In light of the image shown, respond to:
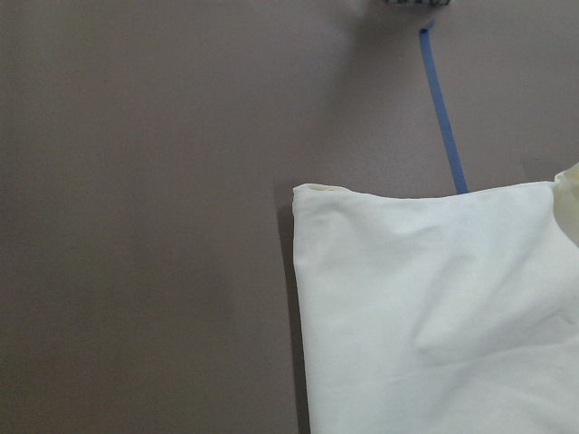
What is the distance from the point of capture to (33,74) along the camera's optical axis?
0.321m

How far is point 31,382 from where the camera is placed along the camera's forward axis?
0.821 feet

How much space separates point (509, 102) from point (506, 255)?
0.148 m

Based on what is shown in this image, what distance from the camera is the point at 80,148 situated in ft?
1.003

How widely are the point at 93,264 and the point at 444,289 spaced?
245mm

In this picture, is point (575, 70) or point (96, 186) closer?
point (96, 186)

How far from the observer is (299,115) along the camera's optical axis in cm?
34.2

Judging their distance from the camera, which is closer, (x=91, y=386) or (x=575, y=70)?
(x=91, y=386)

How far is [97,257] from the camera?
281 mm

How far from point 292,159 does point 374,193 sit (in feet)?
0.228

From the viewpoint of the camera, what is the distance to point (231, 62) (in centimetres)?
35.1

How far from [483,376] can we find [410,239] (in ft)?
0.346

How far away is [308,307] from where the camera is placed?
0.287 meters

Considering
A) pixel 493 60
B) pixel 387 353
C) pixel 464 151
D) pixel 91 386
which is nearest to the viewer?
pixel 91 386

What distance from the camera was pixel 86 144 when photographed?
1.009 feet

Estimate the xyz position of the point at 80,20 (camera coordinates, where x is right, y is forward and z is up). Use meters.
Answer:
(-0.172, 0.344, 0.164)

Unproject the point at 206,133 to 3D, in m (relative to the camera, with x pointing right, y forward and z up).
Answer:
(-0.064, 0.325, 0.067)

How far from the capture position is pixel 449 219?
12.90 inches

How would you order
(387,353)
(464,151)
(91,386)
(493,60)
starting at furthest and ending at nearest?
1. (493,60)
2. (464,151)
3. (387,353)
4. (91,386)

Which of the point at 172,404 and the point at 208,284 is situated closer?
the point at 172,404

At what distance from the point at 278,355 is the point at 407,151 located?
19.2 centimetres

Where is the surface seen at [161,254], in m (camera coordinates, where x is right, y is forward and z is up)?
(-0.088, 0.288, -0.024)

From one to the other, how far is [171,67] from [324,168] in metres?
0.149
